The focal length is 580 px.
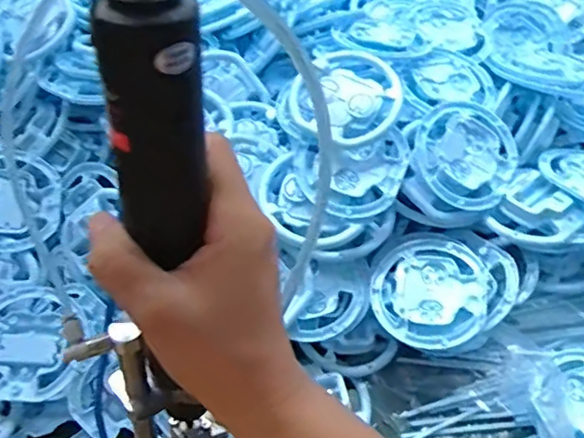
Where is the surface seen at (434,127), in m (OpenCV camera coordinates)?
(0.134, -0.086, 0.545)

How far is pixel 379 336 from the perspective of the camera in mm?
570

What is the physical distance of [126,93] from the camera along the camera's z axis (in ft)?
0.625

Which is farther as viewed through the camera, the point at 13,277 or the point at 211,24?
the point at 211,24

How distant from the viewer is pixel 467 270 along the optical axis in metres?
0.547

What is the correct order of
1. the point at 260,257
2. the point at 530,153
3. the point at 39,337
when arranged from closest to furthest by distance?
the point at 260,257 → the point at 39,337 → the point at 530,153

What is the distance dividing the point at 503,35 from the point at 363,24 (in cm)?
16.9

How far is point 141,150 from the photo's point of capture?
20.7cm

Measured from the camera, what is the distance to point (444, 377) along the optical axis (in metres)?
0.555

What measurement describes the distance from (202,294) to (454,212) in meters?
0.369

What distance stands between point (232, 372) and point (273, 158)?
1.136ft

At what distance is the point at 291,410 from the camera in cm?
24.5

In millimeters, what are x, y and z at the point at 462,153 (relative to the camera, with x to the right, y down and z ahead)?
(161, -62, 548)

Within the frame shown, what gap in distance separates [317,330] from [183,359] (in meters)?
0.300

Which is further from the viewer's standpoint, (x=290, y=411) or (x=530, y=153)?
(x=530, y=153)

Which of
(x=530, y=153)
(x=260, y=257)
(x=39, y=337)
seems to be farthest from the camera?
(x=530, y=153)

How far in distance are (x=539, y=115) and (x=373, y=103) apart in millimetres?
178

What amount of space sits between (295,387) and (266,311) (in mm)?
35

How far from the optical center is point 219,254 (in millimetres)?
238

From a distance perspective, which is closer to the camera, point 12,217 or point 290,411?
point 290,411

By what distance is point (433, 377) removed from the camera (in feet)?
1.824

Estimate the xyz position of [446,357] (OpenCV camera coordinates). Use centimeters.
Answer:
(14.9, 13.4, 56.3)

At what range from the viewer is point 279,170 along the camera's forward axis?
55.4 centimetres
